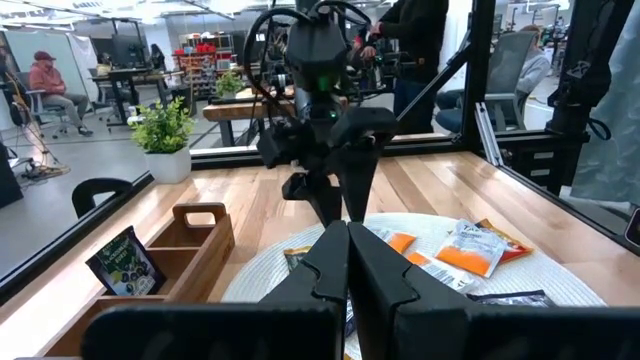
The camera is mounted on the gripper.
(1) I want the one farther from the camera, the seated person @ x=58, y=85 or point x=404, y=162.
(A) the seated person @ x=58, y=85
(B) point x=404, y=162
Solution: A
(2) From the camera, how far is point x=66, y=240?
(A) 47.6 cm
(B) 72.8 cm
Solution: A
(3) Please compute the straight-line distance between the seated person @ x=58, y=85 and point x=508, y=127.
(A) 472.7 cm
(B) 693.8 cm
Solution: A
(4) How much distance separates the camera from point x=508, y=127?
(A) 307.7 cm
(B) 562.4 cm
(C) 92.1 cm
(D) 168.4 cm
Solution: D
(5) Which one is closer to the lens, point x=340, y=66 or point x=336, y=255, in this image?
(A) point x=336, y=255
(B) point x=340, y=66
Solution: A
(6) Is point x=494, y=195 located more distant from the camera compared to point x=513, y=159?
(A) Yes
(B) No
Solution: B
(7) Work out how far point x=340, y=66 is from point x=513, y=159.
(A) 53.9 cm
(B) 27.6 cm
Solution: A
